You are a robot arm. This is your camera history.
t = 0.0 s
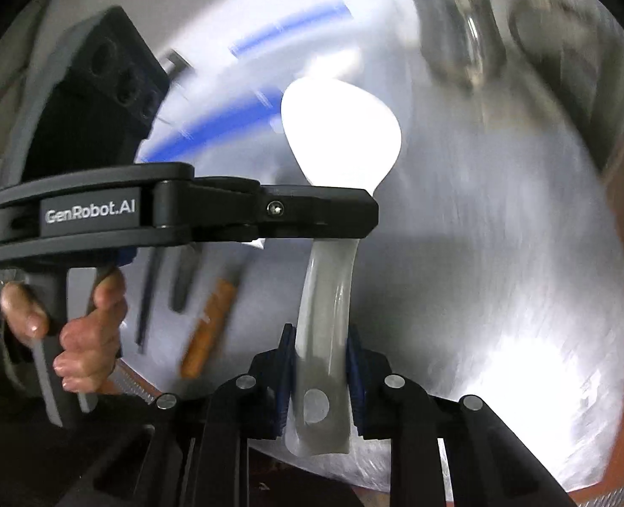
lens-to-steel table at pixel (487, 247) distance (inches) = 5
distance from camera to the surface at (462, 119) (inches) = 7
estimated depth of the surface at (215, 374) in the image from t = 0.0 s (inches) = 8
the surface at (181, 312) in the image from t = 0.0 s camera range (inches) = 9
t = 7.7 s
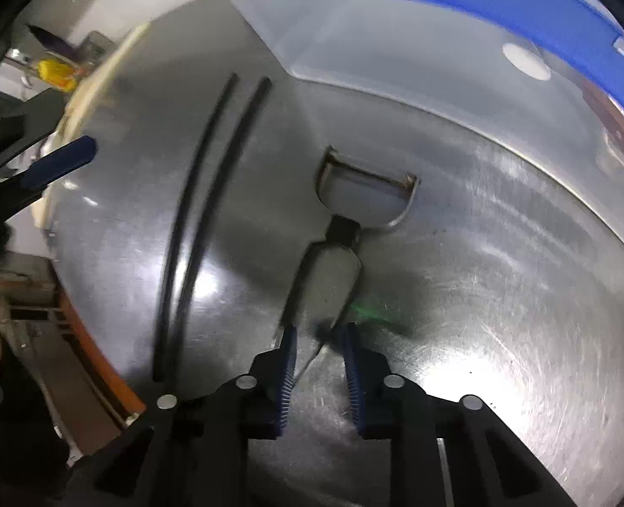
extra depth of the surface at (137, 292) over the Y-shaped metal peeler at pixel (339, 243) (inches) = 2
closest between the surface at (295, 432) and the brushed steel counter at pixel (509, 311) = brushed steel counter at pixel (509, 311)
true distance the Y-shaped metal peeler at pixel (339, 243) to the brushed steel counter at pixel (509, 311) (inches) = 4
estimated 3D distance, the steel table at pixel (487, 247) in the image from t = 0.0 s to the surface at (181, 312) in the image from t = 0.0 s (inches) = 11
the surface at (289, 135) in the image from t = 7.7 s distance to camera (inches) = 6
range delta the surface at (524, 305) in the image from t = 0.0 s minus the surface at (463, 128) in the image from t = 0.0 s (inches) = -2
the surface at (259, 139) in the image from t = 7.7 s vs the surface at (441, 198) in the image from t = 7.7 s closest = surface at (441, 198) in the image from t = 7.7 s
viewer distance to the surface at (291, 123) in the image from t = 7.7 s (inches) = 6
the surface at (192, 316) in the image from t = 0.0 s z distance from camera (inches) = 9
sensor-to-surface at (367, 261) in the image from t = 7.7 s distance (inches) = 5
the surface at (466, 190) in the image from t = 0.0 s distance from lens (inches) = 6
